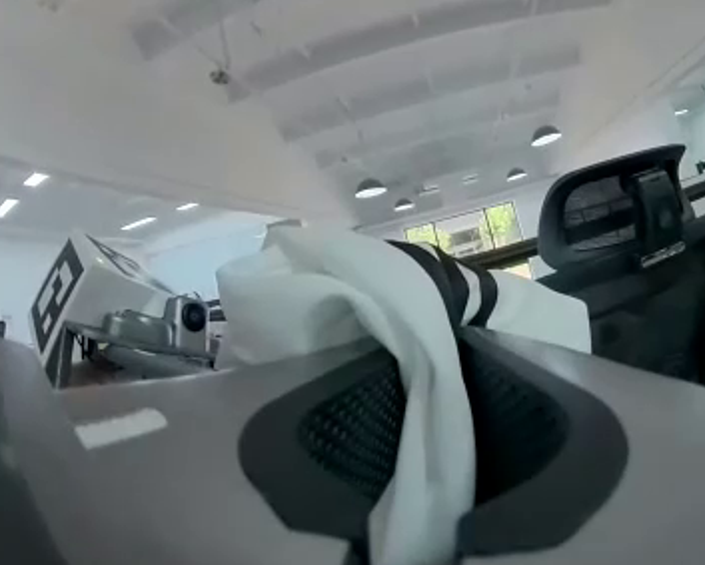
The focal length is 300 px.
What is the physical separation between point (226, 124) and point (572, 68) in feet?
18.33

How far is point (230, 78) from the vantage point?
233.3 cm

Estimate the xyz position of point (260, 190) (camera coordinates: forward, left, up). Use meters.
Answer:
(4.942, 1.555, 1.424)

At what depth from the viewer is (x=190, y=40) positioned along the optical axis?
2.41m

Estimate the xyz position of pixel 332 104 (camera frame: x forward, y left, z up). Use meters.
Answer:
(4.307, 0.450, 2.733)

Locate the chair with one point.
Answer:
(644, 248)

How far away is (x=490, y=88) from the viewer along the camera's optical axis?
3808mm

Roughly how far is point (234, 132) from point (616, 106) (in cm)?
600.0

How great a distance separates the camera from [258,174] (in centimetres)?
484.5

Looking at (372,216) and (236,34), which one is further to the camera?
(372,216)

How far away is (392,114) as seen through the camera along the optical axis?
4.45 meters

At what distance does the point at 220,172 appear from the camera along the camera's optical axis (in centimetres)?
417.8

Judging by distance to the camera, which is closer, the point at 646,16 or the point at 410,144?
the point at 646,16

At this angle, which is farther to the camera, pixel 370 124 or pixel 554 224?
pixel 370 124

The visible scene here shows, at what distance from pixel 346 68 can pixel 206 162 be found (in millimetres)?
2297

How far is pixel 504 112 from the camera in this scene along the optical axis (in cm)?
447.6

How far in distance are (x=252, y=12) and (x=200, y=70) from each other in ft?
3.47

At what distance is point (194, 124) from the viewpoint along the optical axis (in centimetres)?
360.5
